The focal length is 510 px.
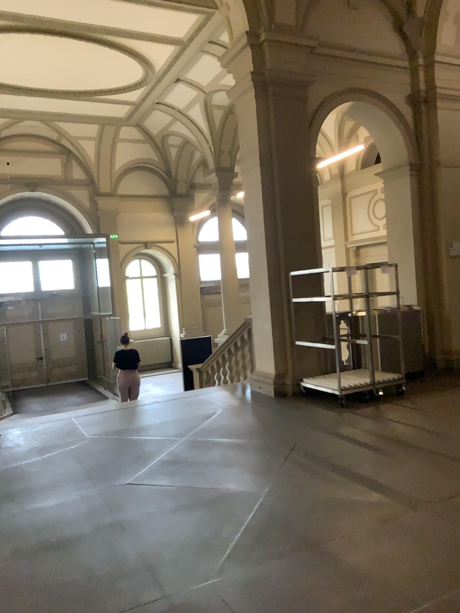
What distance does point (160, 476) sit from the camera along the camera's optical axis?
13.6 feet

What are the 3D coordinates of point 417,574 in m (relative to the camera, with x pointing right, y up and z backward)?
(0.93, -1.35, -2.57)

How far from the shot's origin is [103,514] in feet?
11.6

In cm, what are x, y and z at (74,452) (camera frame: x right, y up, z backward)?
(-150, -141, -490)

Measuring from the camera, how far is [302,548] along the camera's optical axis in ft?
9.45

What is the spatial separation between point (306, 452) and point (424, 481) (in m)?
1.04

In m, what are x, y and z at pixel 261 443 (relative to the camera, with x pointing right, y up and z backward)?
(0.28, -1.29, -4.78)

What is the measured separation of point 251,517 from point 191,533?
1.33 feet

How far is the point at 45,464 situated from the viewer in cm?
462

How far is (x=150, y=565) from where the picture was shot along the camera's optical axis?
9.28 ft

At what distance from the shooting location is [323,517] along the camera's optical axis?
127 inches

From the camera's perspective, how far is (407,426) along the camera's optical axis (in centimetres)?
498

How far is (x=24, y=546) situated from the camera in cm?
317

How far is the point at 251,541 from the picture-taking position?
3.00 m
